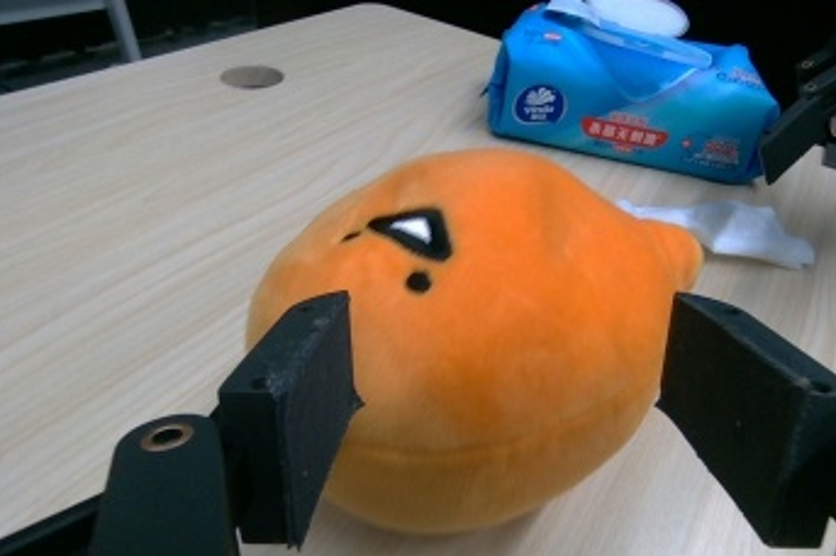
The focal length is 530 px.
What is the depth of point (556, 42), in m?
0.358
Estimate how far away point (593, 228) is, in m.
0.153
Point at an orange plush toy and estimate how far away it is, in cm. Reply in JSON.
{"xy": [510, 284], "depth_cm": 12.7}
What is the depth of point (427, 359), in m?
0.118
